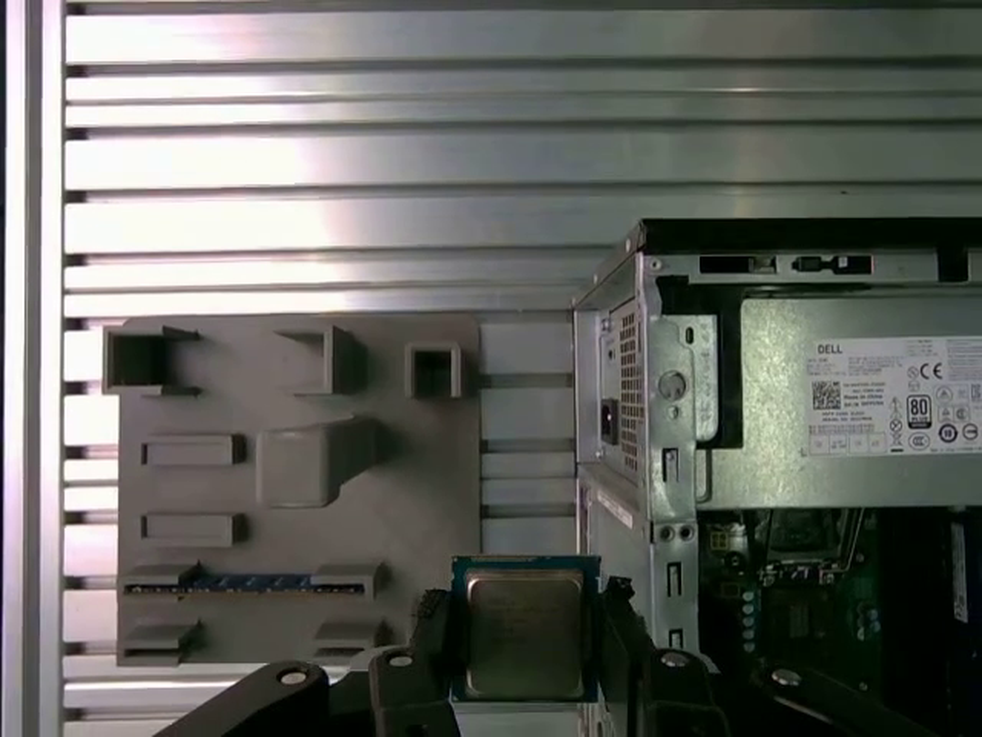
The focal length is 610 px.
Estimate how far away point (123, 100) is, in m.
0.381
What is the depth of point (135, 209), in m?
0.379
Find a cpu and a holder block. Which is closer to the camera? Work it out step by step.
Cpu: pixel (522, 627), depth ≈ 15.2 cm
Holder block: pixel (293, 478), depth ≈ 22.8 cm
Comparison: 15.2 < 22.8
Closer: cpu
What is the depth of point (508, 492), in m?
0.375
